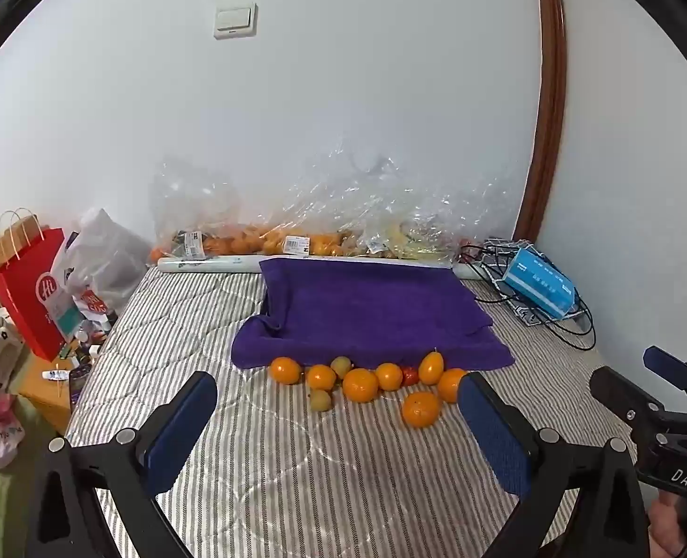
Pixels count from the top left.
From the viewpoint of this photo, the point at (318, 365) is 326 mm away.
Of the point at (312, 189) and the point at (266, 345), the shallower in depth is the point at (266, 345).
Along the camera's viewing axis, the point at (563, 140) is 544 mm out.
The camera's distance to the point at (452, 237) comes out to 535 mm.
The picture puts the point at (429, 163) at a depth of 623 mm.
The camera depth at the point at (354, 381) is 309 mm.
